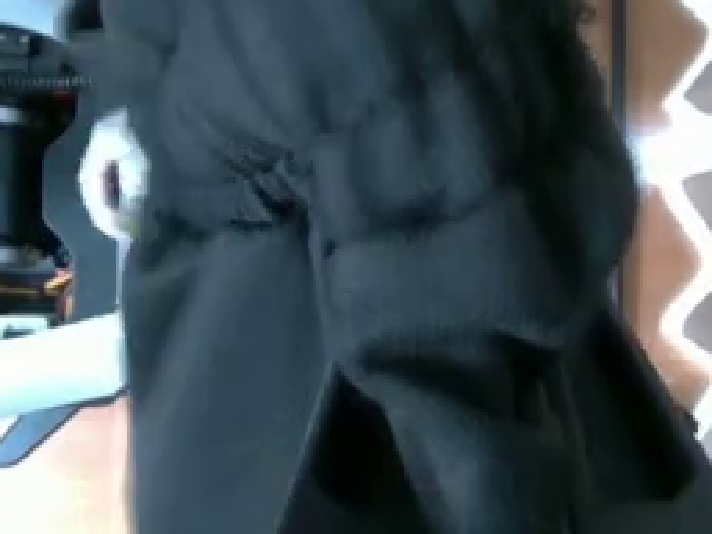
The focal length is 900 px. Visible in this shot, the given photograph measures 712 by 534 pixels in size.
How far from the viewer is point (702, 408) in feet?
4.058

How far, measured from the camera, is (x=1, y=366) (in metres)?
0.951

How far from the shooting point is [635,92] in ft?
3.885

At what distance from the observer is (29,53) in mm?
962

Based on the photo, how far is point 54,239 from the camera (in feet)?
3.321

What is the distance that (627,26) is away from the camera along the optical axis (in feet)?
3.848

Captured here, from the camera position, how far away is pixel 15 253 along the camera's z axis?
3.248ft

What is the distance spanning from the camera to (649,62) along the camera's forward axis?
3.863ft

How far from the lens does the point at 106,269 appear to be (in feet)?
3.204
